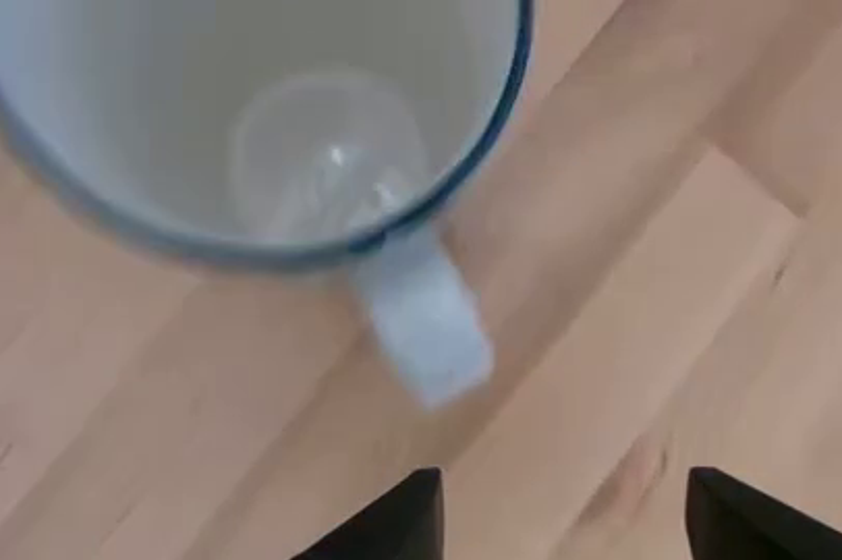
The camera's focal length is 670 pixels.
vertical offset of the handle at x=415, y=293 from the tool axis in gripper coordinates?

2.9 cm up

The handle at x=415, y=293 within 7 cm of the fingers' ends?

yes

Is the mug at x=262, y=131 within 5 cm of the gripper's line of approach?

no

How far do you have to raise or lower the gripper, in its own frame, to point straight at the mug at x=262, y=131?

5.4 cm up

